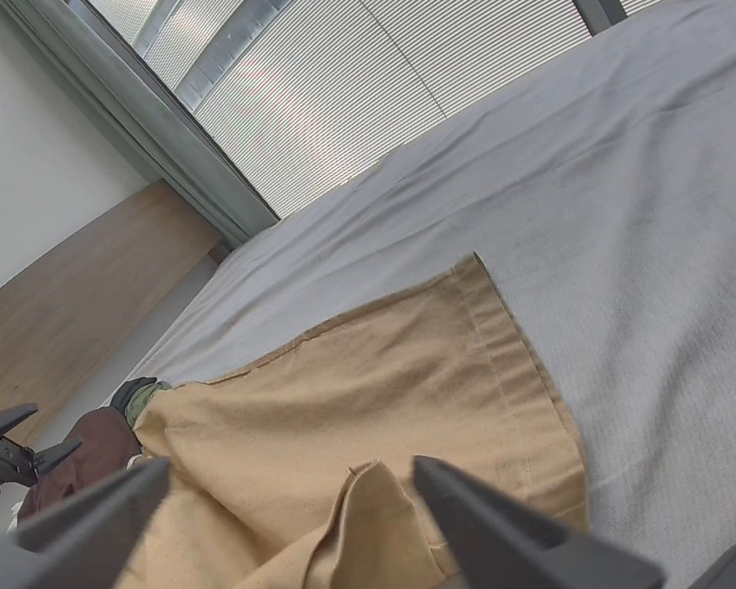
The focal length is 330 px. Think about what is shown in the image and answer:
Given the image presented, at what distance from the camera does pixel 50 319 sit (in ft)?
2.194

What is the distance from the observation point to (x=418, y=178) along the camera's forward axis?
1.900 feet

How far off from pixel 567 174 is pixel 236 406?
37.6 centimetres

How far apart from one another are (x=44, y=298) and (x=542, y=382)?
1167 mm

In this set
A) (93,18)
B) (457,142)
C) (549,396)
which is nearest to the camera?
(549,396)

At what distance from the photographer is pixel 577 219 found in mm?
247

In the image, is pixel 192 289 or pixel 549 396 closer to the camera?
pixel 549 396

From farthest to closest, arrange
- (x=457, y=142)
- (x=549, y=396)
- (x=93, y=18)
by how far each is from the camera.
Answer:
(x=93, y=18) → (x=457, y=142) → (x=549, y=396)

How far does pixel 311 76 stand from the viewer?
3.180 feet

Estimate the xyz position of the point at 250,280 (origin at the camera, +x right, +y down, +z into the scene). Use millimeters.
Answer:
(-276, -32, 738)

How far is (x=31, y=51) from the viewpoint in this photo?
741 mm

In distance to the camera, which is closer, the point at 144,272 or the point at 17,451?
the point at 17,451

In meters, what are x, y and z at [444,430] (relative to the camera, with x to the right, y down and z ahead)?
(0.044, 0.074, 0.175)

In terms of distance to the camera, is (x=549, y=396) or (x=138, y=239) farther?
(x=138, y=239)

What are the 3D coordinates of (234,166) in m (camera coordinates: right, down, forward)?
(-0.535, -0.537, 1.215)

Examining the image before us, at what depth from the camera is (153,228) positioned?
1.064m

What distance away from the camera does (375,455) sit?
0.180m

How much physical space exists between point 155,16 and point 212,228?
3.110 ft

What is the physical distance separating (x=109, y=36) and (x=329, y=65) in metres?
0.986

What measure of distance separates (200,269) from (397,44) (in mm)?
1095

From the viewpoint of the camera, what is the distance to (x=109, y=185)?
100.8cm

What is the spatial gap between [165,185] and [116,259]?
0.431 m

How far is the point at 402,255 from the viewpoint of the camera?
38.2 centimetres
